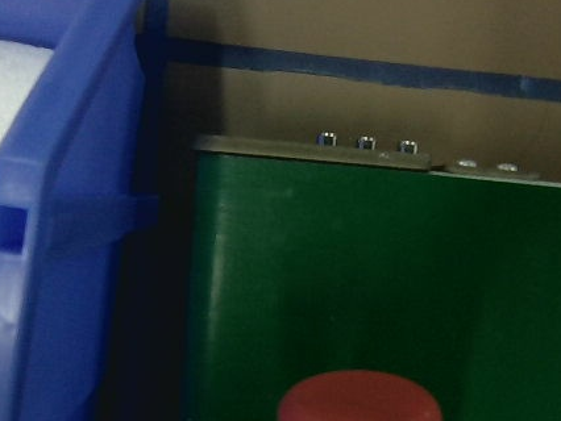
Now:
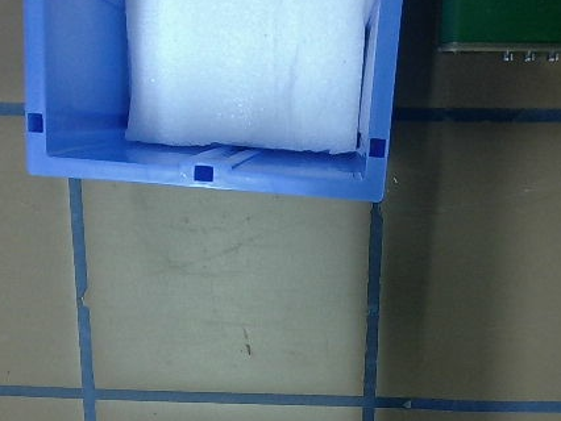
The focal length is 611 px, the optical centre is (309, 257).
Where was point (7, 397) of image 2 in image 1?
out of view
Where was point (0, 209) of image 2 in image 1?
out of view
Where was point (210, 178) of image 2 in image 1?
out of view
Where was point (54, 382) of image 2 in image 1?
out of view
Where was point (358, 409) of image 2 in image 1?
out of view
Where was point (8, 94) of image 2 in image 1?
out of view
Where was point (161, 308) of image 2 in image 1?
out of view
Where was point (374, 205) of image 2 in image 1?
out of view
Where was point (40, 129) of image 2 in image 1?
out of view
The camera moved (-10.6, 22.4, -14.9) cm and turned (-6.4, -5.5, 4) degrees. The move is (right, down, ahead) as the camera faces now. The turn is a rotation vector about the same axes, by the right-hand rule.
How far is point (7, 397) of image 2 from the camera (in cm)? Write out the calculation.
In image 1: out of view, so can't triangulate
Estimated depth ~ 53.1 cm
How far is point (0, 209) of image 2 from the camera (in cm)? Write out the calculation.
In image 1: out of view, so can't triangulate
Estimated depth ~ 49.3 cm
